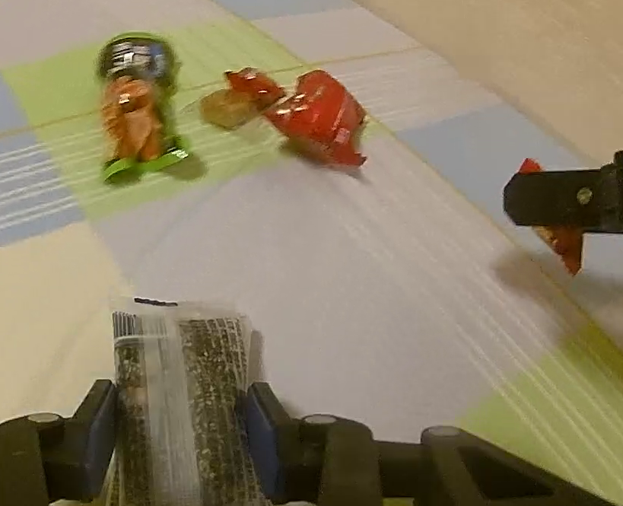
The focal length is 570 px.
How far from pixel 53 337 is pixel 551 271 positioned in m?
0.225

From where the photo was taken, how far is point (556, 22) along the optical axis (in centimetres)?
32.6

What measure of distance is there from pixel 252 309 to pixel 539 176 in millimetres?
114

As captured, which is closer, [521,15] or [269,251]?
[269,251]

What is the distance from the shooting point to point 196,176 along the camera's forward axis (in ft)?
0.834

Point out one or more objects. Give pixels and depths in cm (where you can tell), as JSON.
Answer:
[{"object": "green-wrapped snack bar", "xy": [141, 110], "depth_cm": 24.7}, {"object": "red snack packet", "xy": [322, 114], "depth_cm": 26.1}, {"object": "clear seaweed snack packet", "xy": [181, 422]}, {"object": "small brown sweet", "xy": [227, 110], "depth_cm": 28.0}]

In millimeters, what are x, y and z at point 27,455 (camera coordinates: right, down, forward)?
(-44, 33, 79)

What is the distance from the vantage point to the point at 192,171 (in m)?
0.256

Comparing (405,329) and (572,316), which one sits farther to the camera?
(572,316)

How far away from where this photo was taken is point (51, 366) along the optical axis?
175 millimetres

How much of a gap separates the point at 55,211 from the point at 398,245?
0.488ft

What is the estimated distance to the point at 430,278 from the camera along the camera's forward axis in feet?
0.795

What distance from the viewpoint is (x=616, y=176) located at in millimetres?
136

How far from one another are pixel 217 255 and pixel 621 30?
278 millimetres

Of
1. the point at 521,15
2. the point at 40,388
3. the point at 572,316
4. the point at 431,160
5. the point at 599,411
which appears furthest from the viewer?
the point at 521,15

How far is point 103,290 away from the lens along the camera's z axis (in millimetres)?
201

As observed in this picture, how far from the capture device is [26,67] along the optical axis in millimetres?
293

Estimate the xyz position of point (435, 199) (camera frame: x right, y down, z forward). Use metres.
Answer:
(0.063, -0.026, 0.280)
